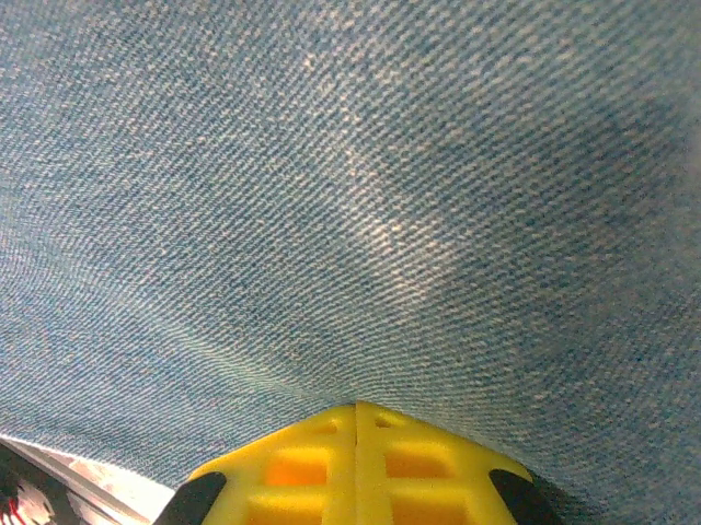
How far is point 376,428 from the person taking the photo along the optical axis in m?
0.078

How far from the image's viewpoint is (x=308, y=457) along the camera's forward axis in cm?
7.1

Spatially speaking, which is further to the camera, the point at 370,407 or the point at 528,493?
the point at 370,407

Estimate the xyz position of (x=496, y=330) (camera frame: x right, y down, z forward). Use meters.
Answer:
(0.022, 0.010, 0.063)

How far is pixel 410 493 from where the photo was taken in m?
0.059

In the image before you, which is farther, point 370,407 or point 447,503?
point 370,407

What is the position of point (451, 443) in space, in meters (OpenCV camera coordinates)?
(0.017, 0.030, 0.071)

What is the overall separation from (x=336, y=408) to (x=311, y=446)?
16 millimetres

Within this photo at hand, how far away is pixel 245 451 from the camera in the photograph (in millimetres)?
70

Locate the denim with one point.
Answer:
(351, 197)

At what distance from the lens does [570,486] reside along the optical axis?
6.8cm

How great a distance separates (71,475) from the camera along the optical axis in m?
0.270

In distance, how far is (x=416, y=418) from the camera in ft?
0.256

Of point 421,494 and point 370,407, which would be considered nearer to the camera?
point 421,494

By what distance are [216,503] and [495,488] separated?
0.124ft

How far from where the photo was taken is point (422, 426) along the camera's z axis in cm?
7.8

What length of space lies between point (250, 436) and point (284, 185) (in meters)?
0.059
